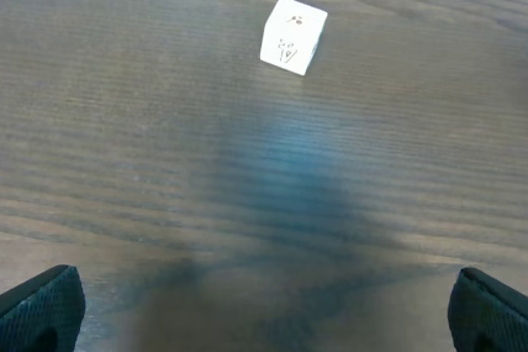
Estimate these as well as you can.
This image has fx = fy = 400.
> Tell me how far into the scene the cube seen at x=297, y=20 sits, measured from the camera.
About 231 mm.
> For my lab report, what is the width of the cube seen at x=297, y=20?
About 31 mm.
